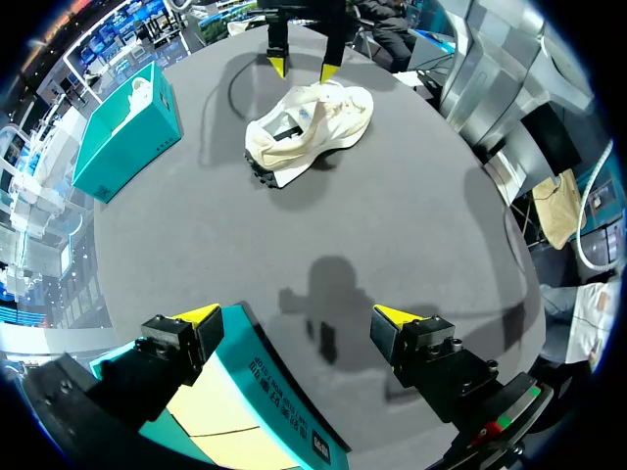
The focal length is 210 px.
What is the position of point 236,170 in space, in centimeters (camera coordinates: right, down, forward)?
(-13.4, -12.1, 36.5)

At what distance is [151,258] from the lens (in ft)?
1.077

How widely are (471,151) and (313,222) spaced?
0.449 m

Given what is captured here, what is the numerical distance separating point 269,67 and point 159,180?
445 mm

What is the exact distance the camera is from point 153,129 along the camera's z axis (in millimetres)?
320

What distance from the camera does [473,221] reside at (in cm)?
32.4

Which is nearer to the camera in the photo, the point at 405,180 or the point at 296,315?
the point at 296,315

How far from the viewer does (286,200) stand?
34.6 centimetres

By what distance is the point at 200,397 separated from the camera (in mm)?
149

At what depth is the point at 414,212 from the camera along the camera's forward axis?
1.094 feet

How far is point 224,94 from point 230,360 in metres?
0.586

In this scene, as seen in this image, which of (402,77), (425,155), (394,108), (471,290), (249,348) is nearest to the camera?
(249,348)

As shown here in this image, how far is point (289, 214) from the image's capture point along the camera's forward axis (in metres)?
0.340

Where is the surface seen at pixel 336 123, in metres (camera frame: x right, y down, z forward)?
(0.048, -0.182, 0.304)

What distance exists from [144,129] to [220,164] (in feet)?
0.703

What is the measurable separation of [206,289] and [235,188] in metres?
0.186

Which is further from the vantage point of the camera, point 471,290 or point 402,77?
point 402,77

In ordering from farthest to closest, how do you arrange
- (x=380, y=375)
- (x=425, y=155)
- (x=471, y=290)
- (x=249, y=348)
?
(x=425, y=155) > (x=471, y=290) > (x=380, y=375) > (x=249, y=348)

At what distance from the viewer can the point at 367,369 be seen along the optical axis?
0.272m

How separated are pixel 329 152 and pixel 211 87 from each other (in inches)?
17.11

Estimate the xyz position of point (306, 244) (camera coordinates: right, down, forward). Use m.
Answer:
(-0.002, 0.015, 0.327)

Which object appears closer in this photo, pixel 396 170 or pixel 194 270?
pixel 194 270

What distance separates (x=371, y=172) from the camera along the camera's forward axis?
0.355 m
